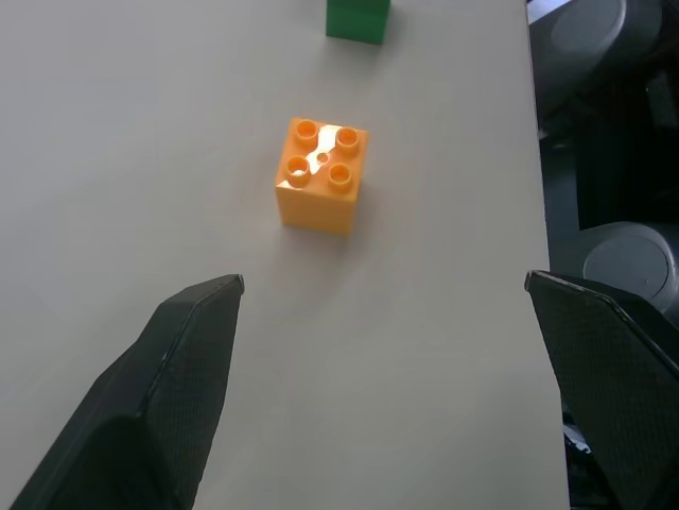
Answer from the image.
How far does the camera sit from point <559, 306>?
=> It's about 0.089 meters away.
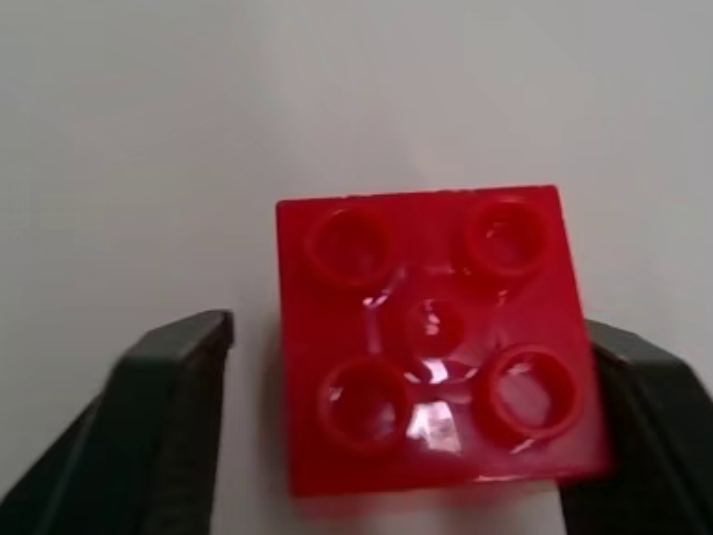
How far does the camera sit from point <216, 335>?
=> It's about 0.093 meters away.
